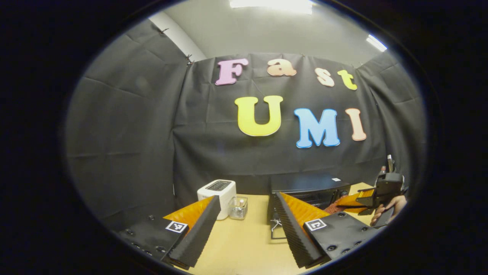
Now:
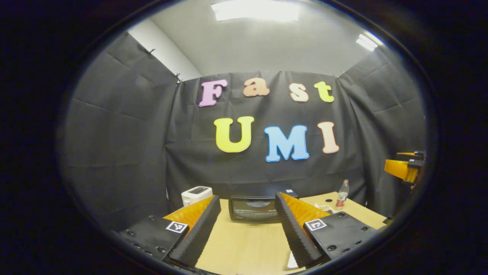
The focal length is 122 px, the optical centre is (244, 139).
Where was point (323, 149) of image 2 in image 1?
[353, 136]
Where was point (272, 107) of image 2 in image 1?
[300, 89]
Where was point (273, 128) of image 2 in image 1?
[304, 110]
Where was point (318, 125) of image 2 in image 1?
[346, 111]
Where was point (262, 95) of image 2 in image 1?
[289, 75]
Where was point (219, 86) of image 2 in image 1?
[238, 65]
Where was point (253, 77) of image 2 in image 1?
[276, 58]
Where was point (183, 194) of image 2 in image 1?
[199, 191]
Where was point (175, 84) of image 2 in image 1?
[186, 64]
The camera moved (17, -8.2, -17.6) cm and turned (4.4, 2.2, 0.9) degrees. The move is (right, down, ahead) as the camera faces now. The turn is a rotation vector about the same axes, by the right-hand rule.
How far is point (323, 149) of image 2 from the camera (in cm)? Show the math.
Same point in image 1: (353, 136)
Lens distortion: too large to triangulate
Estimated depth: about 92.6 cm
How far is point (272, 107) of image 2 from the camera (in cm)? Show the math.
Same point in image 1: (300, 89)
Lens distortion: too large to triangulate
Estimated depth: about 109.7 cm
